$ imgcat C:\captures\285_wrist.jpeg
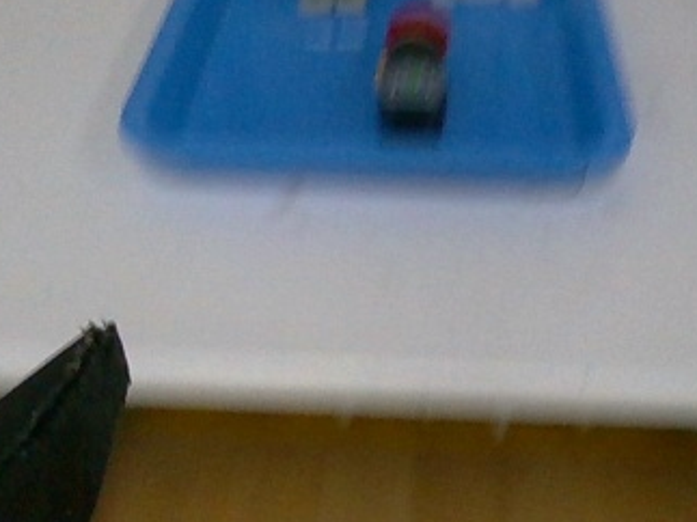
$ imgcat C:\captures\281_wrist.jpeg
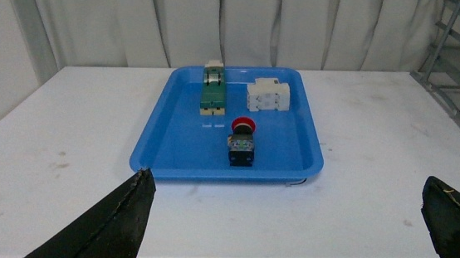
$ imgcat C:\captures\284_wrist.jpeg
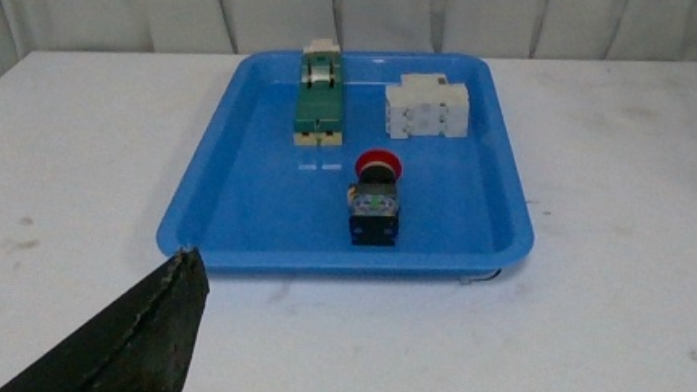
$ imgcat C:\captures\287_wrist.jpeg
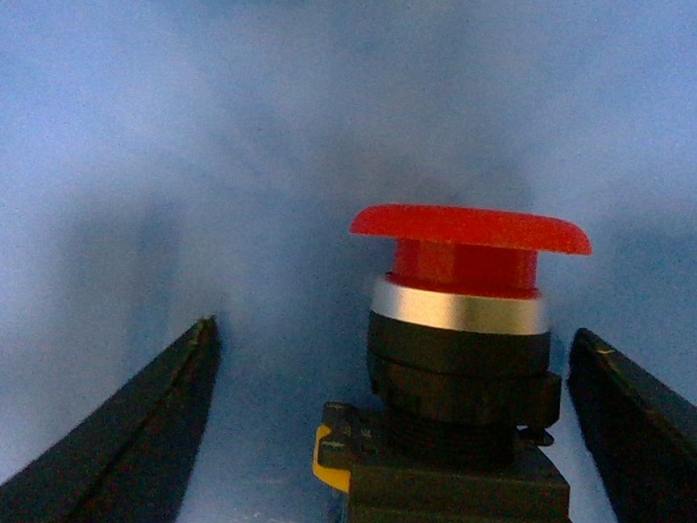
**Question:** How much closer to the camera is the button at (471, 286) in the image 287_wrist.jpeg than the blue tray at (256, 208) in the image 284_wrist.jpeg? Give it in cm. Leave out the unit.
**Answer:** 43.9

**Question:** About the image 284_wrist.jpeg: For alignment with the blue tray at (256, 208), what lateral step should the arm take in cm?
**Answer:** left: 12.4

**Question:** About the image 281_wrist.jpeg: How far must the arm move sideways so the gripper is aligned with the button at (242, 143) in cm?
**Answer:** left: 2.3

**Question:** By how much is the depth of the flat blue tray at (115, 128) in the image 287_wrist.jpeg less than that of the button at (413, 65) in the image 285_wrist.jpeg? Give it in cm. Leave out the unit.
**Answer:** 35.8

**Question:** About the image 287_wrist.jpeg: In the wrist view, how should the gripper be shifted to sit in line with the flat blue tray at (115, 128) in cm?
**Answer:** left: 5.7 / up: 2.9

